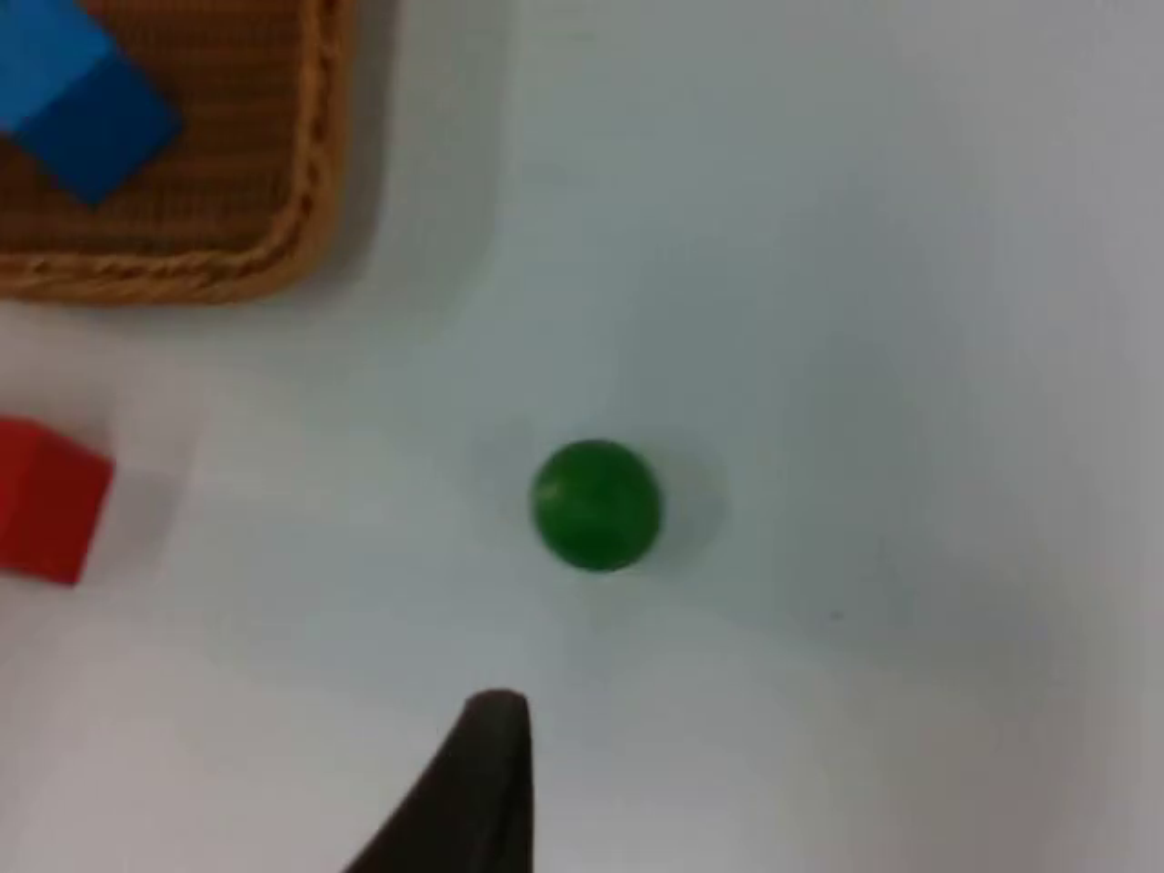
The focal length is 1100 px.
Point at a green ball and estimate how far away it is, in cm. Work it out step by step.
Pixel: (595, 499)
Edge pixels: (531, 506), (661, 506)
Size in pixels = 661 - 531 = 130 px
Actual size ~ 4.1 cm
Depth = focal length * actual size / size in pixels = 1100 * 4.1 / 130 = 34.7 cm
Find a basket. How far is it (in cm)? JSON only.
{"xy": [228, 217], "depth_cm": 42.0}
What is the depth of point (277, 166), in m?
0.42
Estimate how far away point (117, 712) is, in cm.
38.3
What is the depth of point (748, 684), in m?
0.36
